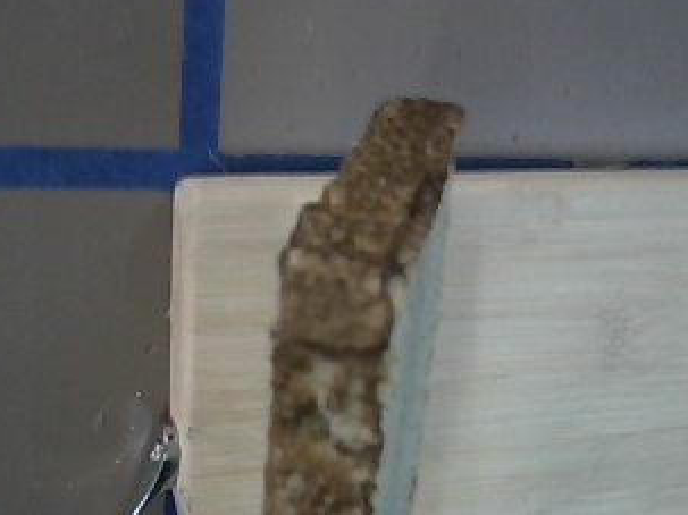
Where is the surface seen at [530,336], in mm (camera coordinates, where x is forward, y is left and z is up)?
(286, -50, -21)

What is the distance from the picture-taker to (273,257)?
255 mm

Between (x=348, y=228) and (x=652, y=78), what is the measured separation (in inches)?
6.24

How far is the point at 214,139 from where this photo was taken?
25.7cm

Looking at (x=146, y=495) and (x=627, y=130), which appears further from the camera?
(x=627, y=130)

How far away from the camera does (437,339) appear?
0.28m

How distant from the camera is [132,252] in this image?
0.26 m

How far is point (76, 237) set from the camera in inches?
9.86

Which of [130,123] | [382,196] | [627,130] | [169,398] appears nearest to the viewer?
[382,196]

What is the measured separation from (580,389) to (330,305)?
0.16m

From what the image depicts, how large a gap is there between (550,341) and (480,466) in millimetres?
39

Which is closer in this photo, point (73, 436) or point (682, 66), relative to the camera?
point (73, 436)

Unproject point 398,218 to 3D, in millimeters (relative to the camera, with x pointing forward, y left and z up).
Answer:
(175, -9, 6)

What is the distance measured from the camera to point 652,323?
0.987 feet

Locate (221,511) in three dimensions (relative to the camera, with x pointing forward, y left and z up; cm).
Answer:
(26.7, 3.1, -6.5)

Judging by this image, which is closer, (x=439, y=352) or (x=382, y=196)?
(x=382, y=196)

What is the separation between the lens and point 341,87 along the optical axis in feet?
0.87

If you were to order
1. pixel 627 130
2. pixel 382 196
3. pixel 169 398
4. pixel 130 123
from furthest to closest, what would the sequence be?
pixel 627 130 > pixel 169 398 > pixel 130 123 > pixel 382 196

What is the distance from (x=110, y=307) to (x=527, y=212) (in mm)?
109

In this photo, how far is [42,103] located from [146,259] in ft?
0.15

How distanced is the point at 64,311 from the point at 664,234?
16.1 centimetres

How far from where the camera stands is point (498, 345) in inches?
11.13

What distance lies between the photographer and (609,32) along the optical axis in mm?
288
